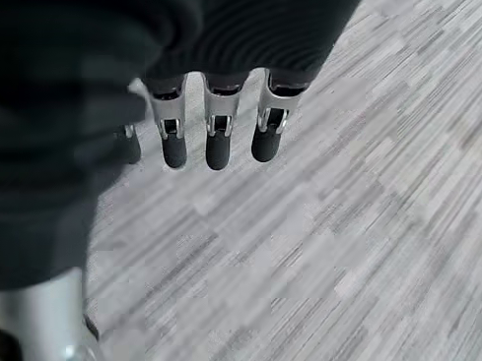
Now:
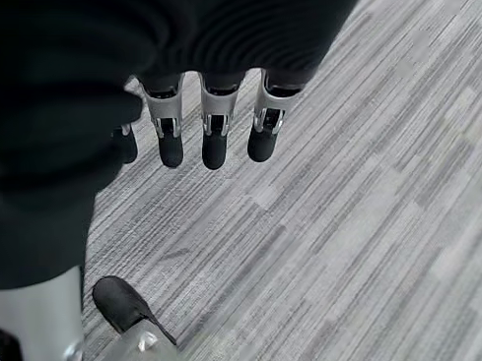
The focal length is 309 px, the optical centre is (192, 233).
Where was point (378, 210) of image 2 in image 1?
[299, 231]
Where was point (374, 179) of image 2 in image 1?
[299, 204]
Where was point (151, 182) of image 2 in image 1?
hidden
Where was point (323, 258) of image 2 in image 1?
[247, 267]
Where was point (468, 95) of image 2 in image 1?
[387, 146]
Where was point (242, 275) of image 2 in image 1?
[172, 274]
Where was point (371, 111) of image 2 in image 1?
[306, 144]
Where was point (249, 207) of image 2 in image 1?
[188, 211]
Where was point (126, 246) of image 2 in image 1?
hidden
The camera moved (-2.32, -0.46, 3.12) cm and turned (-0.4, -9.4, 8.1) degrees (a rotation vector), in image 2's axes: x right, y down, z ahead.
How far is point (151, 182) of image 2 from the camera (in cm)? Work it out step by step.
Match in image 1: hidden, so can't triangulate
Estimated depth ≈ 58.6 cm
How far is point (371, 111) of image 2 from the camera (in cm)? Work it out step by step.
Match in image 1: (306, 144)
Lens distortion: small
Corrected for the turn = (306, 144) rotated by (0.4, 9.4, -8.1) degrees = (353, 115)
Shift in x = 353 - 371 = -18 px
Pixels from centre = 353 - 192 = 161 px
Depth = (focal length * move right - pixels from centre * move ahead) / shift = (309 * (-2.32) - 161 * 3.12) / (-18) = (-716.88 - 502.32) / (-18) = -1219.2 / (-18) = 67.7 cm
